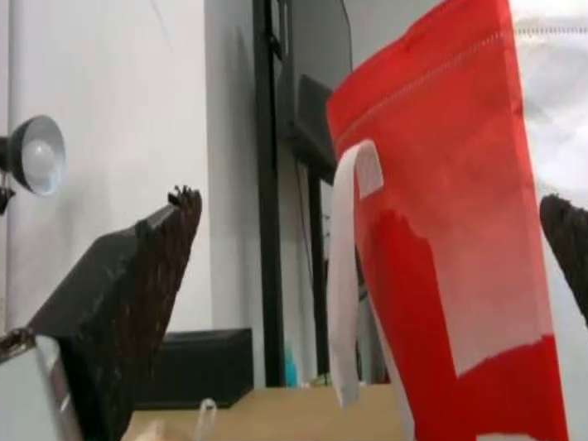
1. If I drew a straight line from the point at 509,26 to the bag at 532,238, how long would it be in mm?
About 73 mm.
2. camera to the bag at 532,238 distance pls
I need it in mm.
About 158 mm.
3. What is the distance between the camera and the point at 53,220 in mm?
About 1044 mm.
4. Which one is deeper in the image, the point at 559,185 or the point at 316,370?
The point at 316,370.
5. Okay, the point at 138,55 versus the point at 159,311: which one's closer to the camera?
The point at 159,311.
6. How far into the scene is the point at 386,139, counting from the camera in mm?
About 219 mm.
